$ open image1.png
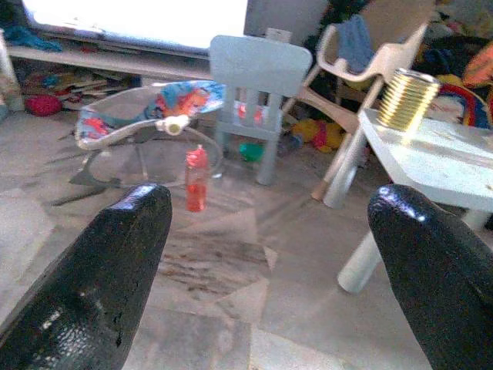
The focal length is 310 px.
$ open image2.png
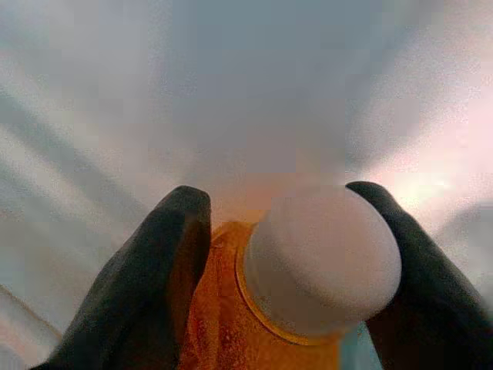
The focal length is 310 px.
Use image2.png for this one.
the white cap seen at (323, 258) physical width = 0.032 meters
